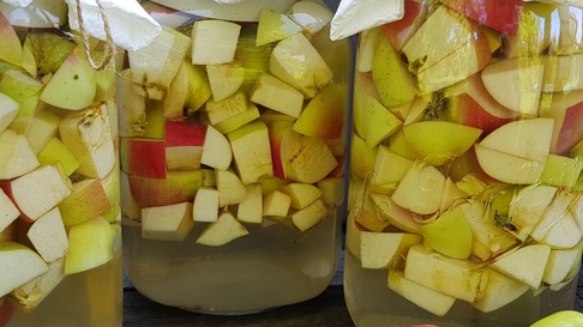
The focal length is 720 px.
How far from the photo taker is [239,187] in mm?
673

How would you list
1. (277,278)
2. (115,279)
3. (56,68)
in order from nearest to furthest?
(56,68) → (115,279) → (277,278)

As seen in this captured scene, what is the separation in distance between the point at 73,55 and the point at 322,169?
278mm

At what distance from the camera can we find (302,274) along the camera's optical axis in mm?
724

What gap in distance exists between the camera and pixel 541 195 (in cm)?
59

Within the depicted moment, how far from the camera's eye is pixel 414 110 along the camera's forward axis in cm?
58

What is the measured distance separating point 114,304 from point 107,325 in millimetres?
18

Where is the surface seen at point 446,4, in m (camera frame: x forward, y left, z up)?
(0.56, -0.12, 0.12)

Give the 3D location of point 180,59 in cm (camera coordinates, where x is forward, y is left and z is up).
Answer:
(64, 10, 9)

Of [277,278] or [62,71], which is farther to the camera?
[277,278]

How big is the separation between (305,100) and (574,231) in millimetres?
254

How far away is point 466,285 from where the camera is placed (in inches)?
23.7

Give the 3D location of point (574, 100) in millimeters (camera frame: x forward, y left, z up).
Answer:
(578, -219, 50)

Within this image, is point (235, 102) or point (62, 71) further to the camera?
point (235, 102)

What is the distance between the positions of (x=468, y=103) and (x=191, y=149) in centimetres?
25

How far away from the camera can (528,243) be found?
0.60 metres

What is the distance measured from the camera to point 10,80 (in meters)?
0.48

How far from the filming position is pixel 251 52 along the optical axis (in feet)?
2.12

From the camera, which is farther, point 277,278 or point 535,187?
point 277,278

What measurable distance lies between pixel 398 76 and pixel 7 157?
308mm

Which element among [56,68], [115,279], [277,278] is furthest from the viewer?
[277,278]

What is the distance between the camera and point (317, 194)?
0.70 m

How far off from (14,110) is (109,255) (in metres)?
0.15
